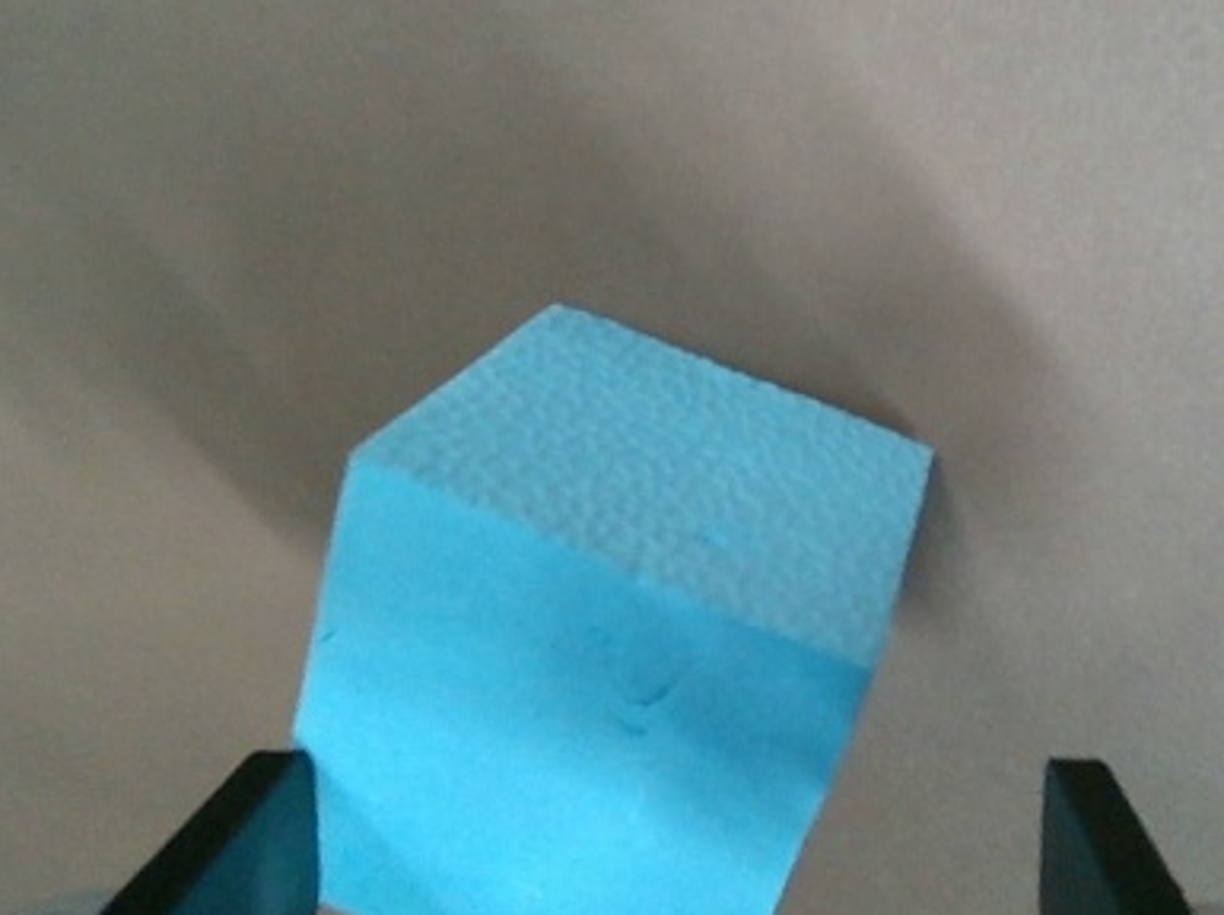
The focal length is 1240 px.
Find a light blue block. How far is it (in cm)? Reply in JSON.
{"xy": [618, 557], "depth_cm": 12.5}
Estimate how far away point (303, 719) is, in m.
0.134
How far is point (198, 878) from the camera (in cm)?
11.9
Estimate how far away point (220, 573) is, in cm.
20.3
